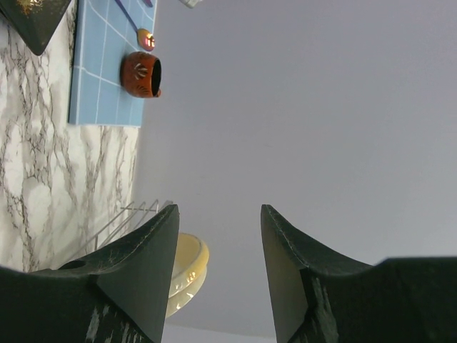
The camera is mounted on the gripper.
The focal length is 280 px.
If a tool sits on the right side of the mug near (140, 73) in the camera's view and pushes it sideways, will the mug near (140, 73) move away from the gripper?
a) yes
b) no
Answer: a
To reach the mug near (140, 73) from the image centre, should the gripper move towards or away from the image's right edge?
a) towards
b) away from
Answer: b
